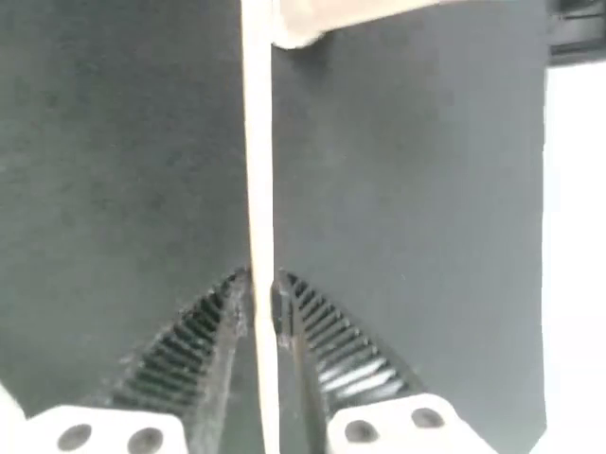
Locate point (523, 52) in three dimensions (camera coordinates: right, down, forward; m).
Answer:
(0.202, -0.152, 0.387)

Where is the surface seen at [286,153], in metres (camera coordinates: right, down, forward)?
(-0.006, -0.037, 0.230)

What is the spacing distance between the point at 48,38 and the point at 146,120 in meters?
0.044

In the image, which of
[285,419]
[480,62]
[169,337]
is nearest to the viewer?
[169,337]

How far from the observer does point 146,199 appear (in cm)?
18.6

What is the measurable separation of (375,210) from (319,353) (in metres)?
0.197

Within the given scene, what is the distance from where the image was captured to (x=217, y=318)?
106mm

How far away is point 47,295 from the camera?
168 millimetres

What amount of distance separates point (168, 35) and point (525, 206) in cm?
38.8

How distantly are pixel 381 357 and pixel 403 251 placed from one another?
226 mm

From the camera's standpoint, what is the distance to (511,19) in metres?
0.366

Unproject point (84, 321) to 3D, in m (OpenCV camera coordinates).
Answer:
(-0.088, 0.041, 0.178)

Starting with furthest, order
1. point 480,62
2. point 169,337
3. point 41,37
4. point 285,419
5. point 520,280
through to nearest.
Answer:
point 520,280, point 480,62, point 285,419, point 41,37, point 169,337

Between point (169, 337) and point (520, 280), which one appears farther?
point (520, 280)

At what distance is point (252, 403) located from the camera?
0.792ft

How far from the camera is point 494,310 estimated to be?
0.426 metres

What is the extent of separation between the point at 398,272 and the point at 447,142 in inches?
4.21

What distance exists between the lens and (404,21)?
277mm

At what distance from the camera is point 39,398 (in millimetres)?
172

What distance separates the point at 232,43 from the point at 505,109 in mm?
280

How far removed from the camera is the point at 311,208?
0.813 ft

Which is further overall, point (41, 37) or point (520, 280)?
point (520, 280)

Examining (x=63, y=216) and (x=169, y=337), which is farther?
(x=63, y=216)
